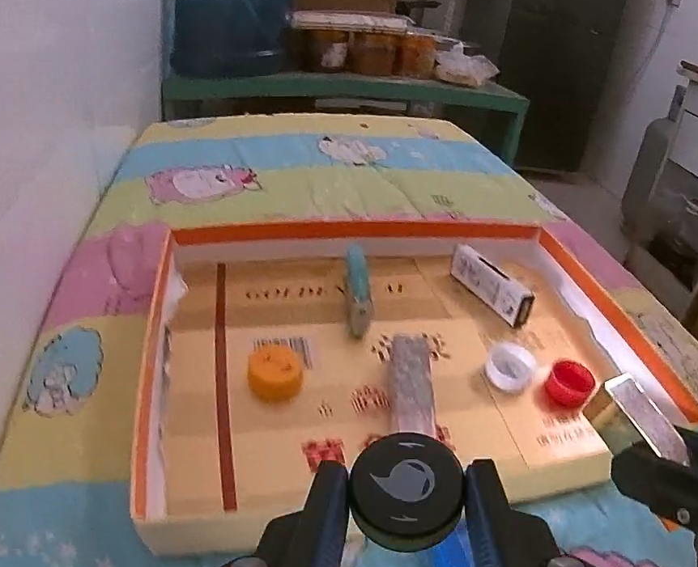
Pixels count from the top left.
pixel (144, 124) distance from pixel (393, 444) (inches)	30
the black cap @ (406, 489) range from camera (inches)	4
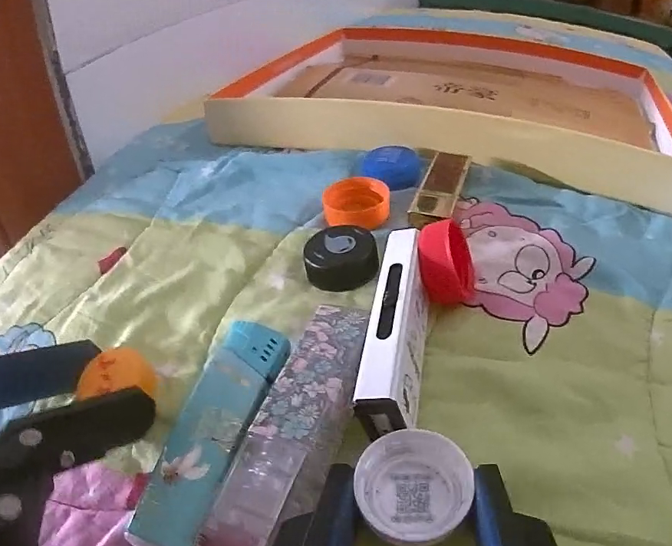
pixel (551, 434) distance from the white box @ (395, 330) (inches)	2
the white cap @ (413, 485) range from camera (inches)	4
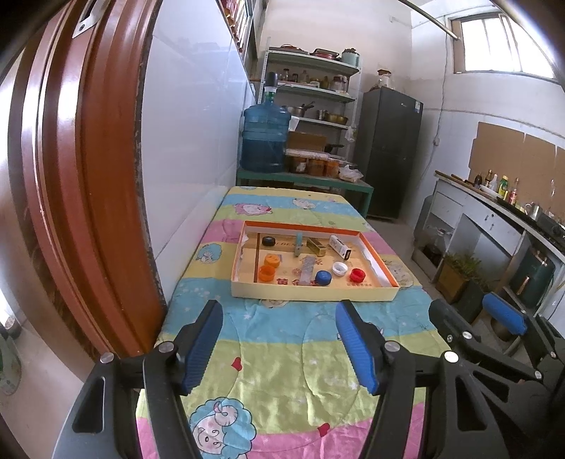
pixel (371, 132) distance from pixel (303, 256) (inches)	79
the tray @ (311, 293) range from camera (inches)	13
